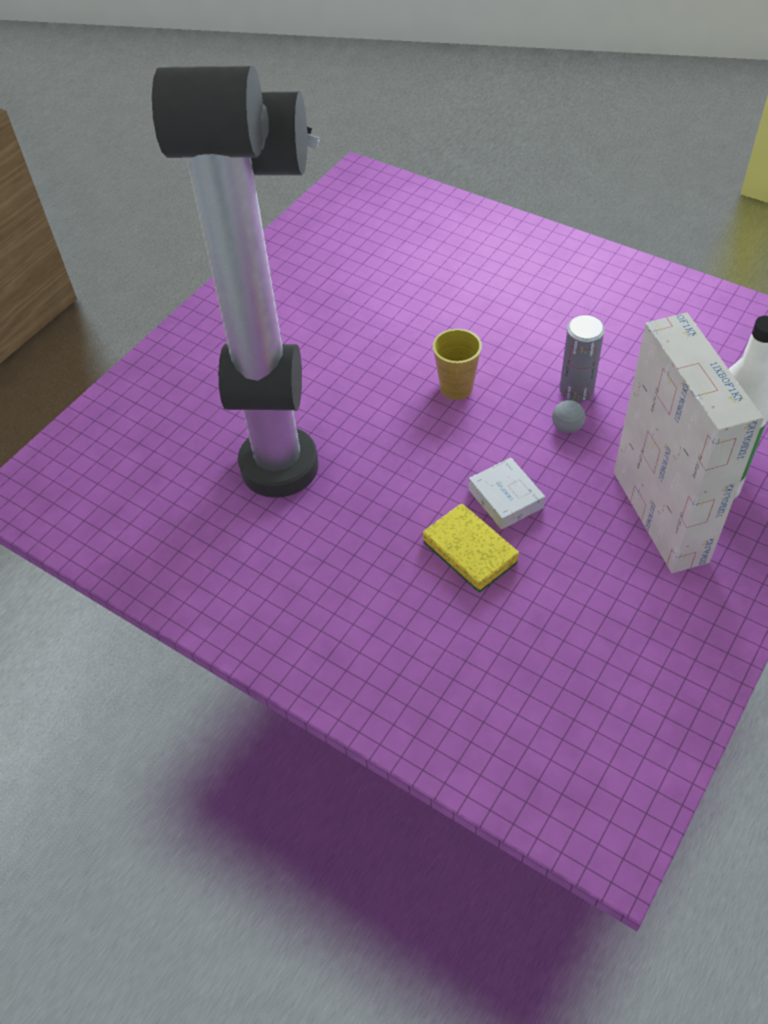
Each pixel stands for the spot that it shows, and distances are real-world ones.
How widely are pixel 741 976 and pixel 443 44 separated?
295.8 cm

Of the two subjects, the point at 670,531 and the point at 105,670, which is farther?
the point at 105,670

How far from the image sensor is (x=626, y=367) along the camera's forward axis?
1.577m

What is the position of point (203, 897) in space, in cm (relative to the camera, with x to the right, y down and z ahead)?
(-31.1, 66.5, 173.4)

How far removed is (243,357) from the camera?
1.264 meters

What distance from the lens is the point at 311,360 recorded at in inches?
63.77

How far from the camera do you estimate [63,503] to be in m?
1.465

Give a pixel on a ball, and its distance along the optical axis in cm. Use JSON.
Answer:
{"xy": [568, 416], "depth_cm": 146.4}

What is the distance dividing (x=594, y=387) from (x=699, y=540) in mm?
335

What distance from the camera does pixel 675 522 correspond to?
128.9cm

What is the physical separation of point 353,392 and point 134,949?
1.000 m

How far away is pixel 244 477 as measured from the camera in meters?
1.448

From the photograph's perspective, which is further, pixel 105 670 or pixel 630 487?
pixel 105 670

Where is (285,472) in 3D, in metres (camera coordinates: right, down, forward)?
(-0.141, -0.056, 1.436)

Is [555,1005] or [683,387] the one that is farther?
[555,1005]

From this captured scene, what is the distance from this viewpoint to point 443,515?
142.0 centimetres

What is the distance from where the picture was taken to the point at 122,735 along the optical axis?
75.75 inches

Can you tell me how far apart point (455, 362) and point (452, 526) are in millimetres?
259
